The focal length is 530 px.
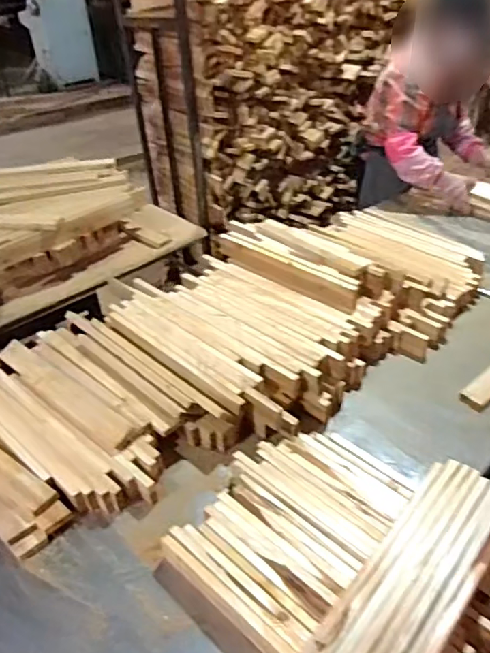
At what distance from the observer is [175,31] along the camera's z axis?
2249 millimetres

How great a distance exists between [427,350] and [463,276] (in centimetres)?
29.2

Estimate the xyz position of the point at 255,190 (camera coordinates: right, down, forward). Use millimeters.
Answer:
(54, -630, 2584)

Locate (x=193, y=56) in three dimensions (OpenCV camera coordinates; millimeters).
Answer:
(-203, -1056, 2240)

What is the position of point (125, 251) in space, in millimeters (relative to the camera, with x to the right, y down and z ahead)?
(-404, -246, 1839)

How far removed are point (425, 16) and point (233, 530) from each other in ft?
5.970

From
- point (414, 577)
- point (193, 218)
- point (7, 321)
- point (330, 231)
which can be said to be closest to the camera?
point (414, 577)

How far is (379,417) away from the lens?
1.201 m

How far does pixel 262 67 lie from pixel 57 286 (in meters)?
1.346

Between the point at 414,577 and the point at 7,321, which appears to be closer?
the point at 414,577

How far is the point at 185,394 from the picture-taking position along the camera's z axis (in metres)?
1.142

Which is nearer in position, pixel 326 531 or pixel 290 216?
pixel 326 531

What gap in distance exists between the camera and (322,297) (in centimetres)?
140.9

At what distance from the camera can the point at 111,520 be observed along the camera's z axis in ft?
3.278

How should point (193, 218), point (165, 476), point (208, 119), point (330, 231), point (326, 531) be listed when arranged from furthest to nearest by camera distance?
point (193, 218), point (208, 119), point (330, 231), point (165, 476), point (326, 531)

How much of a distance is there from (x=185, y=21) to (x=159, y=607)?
211.7cm

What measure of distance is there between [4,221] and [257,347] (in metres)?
0.968

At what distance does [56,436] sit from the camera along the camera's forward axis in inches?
43.87

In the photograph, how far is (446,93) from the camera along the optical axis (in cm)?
203.4

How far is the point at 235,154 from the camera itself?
2.449 meters

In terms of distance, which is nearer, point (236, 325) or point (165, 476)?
point (165, 476)

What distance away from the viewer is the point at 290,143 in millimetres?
2588

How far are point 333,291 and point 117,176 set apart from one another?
921 millimetres
